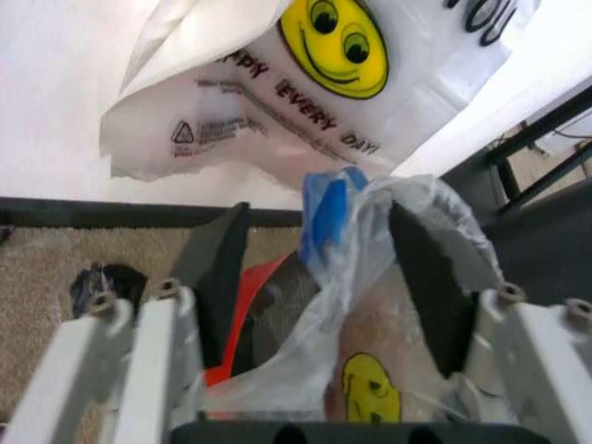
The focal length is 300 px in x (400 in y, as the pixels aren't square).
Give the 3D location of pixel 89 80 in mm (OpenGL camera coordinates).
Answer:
(-171, 90, -249)

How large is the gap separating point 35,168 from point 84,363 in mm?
339

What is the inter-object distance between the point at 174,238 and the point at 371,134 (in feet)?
1.127

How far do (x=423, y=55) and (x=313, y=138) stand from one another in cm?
12.0

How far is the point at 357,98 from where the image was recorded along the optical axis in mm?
289

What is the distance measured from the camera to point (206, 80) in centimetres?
26.0

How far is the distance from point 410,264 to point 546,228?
0.714 meters

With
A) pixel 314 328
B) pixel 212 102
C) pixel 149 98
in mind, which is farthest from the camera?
pixel 212 102

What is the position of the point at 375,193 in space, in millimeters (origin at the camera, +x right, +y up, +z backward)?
(46, 13, -171)

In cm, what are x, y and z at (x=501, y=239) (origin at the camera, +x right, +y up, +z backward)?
(49.1, -2.6, -70.3)

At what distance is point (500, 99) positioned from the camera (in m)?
0.455

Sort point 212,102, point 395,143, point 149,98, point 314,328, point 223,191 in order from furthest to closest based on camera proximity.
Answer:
point 223,191, point 395,143, point 212,102, point 149,98, point 314,328

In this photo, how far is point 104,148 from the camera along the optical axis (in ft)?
0.806

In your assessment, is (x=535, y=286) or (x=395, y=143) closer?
(x=395, y=143)

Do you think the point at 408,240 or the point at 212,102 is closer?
the point at 408,240

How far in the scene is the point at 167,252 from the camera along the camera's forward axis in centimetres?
48.6

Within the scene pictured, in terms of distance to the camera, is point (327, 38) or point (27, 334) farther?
point (27, 334)

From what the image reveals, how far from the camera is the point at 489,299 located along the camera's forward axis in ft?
0.275

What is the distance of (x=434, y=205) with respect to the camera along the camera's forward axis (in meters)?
0.200

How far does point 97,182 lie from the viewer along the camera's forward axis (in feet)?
1.197

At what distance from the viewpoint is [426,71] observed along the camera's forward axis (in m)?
0.273

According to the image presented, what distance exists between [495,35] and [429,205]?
15.5 cm

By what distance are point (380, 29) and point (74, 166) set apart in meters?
0.334
